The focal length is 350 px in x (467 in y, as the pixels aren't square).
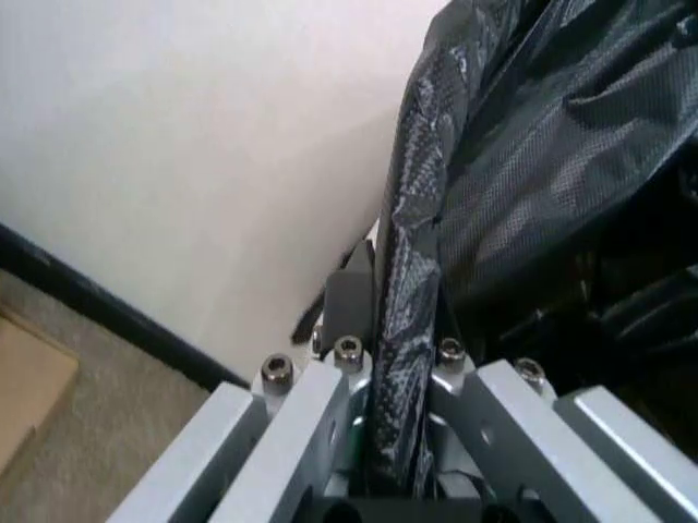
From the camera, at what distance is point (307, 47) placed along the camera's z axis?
32.3cm

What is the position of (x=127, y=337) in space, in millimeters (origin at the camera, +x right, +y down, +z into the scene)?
(-311, 76, 496)

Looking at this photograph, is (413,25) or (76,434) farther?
(76,434)

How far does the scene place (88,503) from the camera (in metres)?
0.392

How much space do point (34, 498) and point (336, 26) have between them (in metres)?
0.470

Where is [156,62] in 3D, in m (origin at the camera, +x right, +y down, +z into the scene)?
(-0.181, -0.145, 0.333)

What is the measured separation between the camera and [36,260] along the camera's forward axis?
0.440 metres

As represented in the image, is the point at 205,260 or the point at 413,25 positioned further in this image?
the point at 205,260

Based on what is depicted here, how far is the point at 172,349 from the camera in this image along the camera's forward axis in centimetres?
50.3

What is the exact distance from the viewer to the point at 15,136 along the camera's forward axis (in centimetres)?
37.0

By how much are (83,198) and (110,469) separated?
0.242 meters

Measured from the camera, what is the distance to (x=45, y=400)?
364 millimetres

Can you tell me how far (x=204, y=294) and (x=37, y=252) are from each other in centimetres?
20.6

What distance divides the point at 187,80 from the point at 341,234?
19.9 cm

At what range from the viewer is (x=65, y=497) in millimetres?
382

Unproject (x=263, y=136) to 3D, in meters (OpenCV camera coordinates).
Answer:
(-0.086, -0.100, 0.363)

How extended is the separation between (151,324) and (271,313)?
0.171 metres

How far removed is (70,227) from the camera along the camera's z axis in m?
0.418

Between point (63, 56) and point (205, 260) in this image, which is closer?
point (63, 56)

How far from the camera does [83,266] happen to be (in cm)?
44.4

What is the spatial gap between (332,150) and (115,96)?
220 mm
